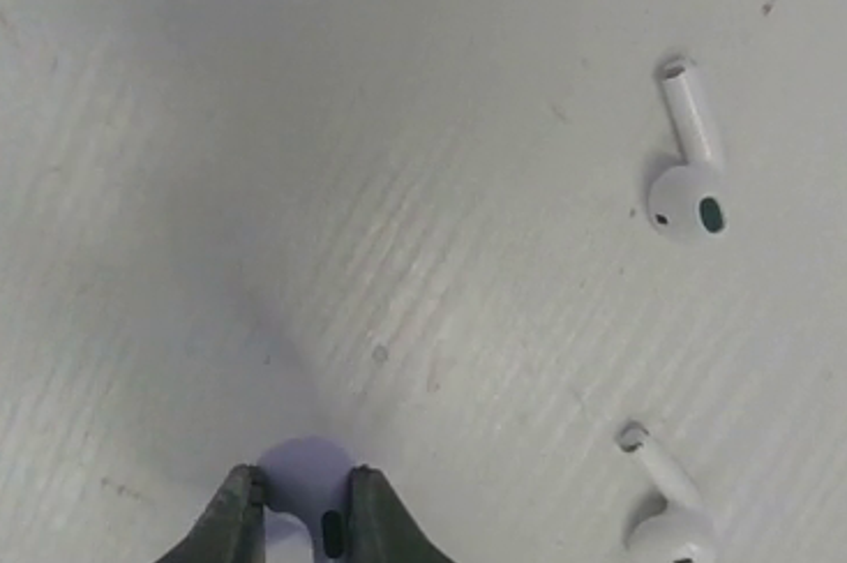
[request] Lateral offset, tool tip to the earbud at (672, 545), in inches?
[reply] right 2.9 in
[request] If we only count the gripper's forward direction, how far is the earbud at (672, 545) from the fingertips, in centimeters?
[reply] 0.8 cm
